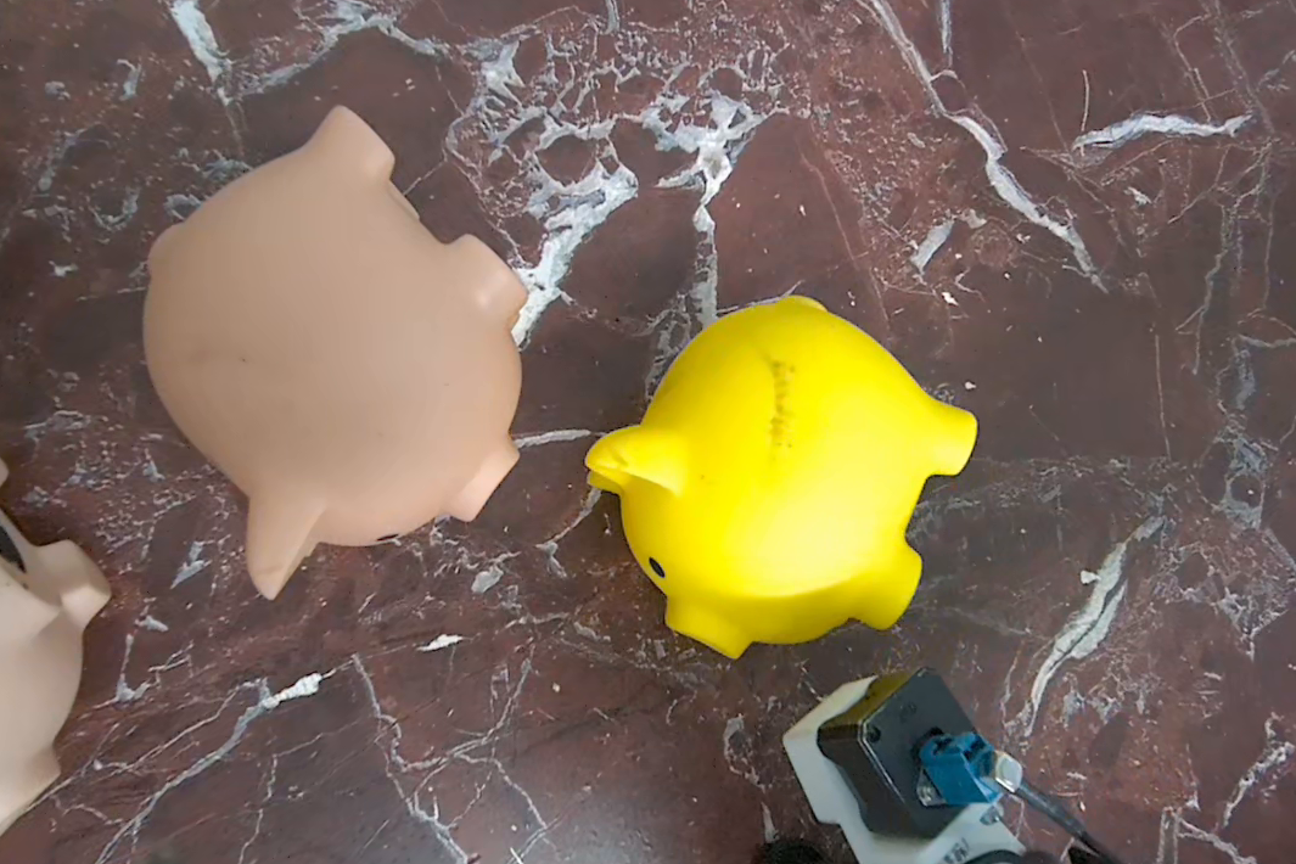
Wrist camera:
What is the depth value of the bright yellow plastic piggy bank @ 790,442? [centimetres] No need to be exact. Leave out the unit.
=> 25
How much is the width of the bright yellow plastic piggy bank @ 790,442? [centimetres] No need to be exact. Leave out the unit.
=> 10
